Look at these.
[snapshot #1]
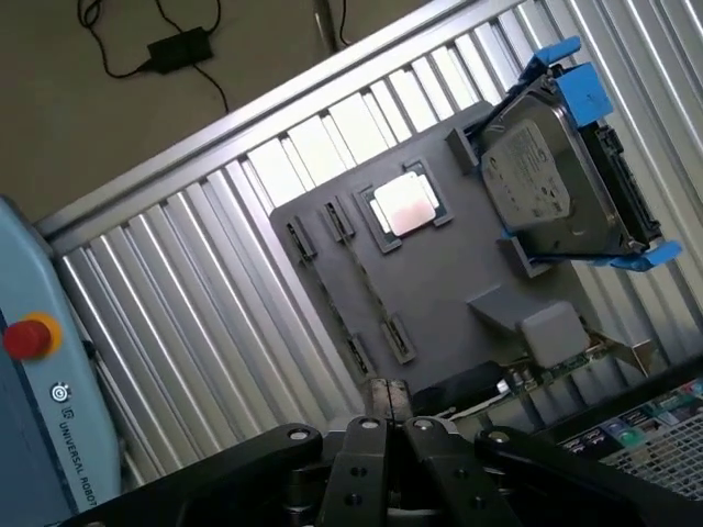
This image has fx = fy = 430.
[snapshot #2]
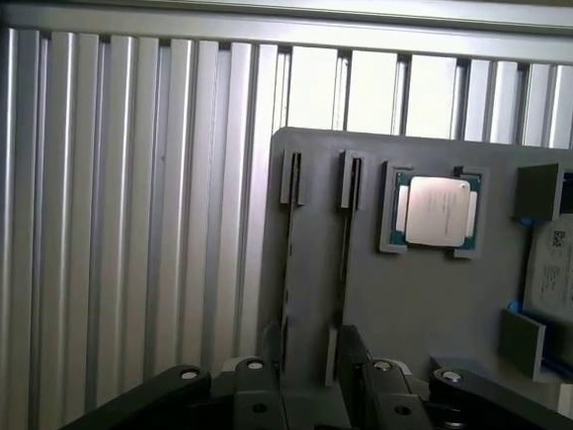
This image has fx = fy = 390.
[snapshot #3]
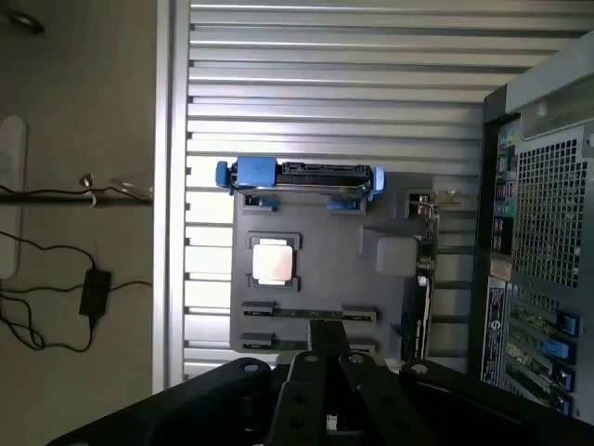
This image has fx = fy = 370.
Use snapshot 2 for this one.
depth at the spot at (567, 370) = 0.21 m.
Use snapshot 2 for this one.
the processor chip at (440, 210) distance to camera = 0.24 m.
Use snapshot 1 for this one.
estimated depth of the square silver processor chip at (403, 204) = 0.34 m.
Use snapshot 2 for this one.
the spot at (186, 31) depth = 0.26 m.
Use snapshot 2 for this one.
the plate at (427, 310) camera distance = 0.26 m.
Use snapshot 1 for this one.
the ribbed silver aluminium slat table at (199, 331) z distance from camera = 0.38 m.
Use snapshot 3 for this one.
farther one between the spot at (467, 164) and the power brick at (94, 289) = The power brick at (94, 289).
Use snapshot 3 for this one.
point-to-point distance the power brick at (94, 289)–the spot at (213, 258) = 1.05 m.
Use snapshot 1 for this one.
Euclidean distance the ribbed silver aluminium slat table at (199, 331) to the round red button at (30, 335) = 0.12 m.
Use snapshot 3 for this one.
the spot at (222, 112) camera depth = 0.41 m.
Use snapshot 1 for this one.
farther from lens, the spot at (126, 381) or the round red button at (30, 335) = The spot at (126, 381).
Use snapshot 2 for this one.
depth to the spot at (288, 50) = 0.26 m.
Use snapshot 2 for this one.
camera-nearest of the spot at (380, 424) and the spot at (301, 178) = The spot at (380, 424).
